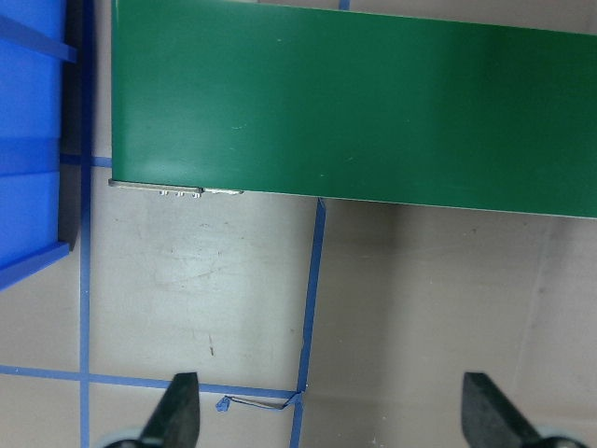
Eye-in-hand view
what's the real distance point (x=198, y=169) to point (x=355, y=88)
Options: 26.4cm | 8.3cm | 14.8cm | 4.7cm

14.8cm

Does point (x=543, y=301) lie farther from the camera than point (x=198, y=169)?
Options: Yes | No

Yes

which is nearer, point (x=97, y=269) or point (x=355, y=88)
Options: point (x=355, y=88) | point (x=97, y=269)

point (x=355, y=88)

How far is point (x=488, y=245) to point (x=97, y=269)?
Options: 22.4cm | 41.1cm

41.1cm

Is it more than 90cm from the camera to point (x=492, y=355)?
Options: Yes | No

No

